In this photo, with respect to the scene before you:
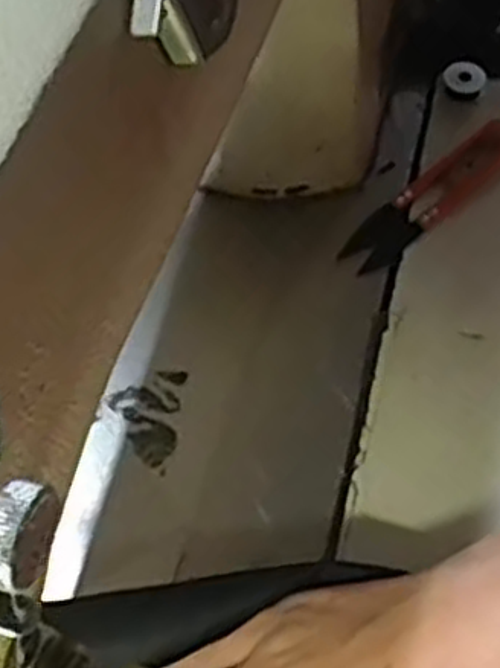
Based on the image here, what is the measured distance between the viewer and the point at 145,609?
0.338 m

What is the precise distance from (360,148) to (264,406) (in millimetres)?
128

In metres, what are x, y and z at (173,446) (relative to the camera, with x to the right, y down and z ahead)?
(-0.030, 0.044, 0.395)

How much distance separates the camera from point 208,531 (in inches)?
14.74

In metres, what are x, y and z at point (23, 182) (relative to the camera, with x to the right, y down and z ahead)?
(-0.038, -0.025, 0.170)

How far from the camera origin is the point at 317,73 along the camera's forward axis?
0.395 meters

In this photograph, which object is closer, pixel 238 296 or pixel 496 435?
pixel 496 435

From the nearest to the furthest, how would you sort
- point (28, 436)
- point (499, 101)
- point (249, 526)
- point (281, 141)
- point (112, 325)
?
point (28, 436), point (112, 325), point (249, 526), point (281, 141), point (499, 101)

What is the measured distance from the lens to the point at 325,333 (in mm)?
422

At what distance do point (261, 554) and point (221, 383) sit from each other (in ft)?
0.246

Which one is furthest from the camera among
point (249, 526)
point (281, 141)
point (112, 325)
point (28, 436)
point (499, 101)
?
point (499, 101)

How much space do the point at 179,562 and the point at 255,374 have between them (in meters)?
0.083

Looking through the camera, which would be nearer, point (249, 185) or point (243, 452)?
point (243, 452)

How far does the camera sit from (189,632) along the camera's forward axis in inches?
12.89

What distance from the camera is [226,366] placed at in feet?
1.354

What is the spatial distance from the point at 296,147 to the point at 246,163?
25 mm

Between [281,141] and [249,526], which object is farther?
[281,141]

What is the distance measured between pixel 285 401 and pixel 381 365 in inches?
1.66

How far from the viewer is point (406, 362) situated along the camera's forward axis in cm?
40.7

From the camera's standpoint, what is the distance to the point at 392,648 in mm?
295

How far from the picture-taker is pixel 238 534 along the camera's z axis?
37.2 cm

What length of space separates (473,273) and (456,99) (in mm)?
98

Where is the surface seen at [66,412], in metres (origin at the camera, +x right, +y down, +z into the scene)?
(-0.034, 0.015, 0.192)
